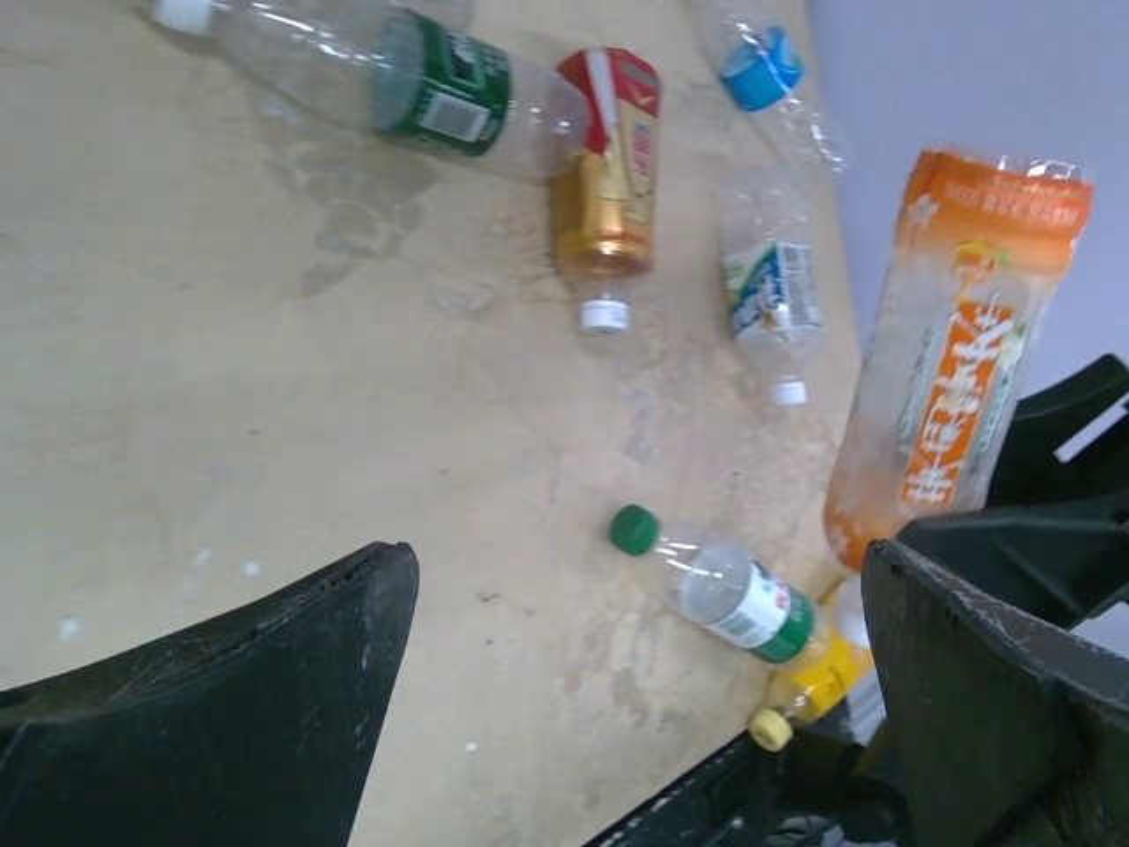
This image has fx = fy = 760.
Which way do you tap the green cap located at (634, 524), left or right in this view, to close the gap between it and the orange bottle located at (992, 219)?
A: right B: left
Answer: A: right
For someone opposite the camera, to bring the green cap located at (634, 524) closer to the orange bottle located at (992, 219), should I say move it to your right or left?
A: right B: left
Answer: B: left
